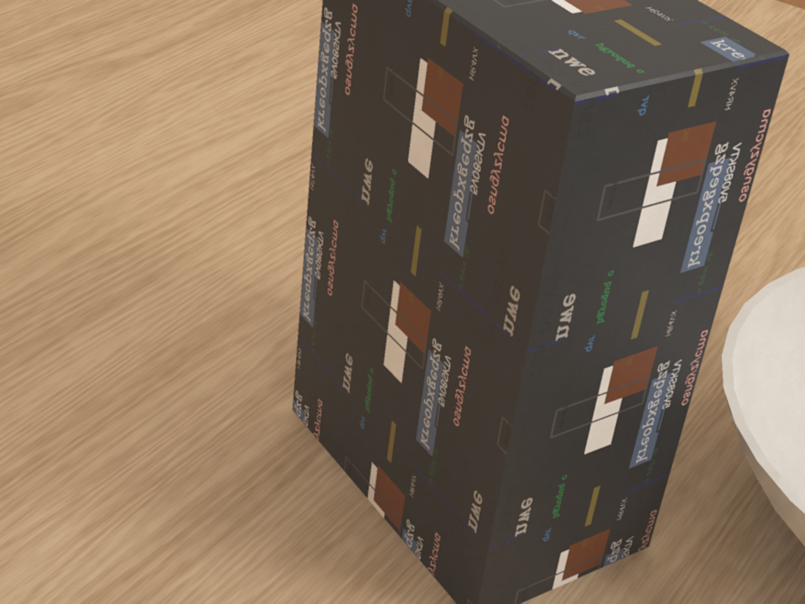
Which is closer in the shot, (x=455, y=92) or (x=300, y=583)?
(x=455, y=92)

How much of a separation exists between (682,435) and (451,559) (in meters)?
0.109

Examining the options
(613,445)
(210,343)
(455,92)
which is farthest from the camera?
(210,343)

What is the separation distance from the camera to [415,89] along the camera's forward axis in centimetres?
32.6

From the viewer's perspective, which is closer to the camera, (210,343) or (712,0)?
(210,343)

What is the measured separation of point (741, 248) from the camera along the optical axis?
53.7 centimetres

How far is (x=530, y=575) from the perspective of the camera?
14.47 inches

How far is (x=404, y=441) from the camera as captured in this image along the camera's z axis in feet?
1.223

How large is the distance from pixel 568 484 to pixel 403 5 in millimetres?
127

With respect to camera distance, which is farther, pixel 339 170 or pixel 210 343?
pixel 210 343

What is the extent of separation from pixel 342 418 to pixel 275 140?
0.199 meters

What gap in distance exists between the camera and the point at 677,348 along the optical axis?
1.141ft

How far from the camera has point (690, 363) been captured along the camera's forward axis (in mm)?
355

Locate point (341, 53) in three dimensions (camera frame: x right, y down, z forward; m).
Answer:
(-0.015, -0.063, 0.350)

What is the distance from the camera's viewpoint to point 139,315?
462 mm

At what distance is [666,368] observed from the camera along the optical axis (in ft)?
1.148

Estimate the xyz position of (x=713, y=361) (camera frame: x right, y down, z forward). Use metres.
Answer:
(0.106, 0.020, 0.475)

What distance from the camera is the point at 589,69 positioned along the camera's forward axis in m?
0.289

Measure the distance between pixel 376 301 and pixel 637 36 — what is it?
0.338 feet

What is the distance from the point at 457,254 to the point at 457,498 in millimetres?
68

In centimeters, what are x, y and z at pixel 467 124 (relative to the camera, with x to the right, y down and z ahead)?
(1.5, -4.0, 31.1)

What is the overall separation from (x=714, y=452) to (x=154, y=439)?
173mm

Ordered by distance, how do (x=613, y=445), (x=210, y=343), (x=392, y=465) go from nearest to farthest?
1. (x=613, y=445)
2. (x=392, y=465)
3. (x=210, y=343)
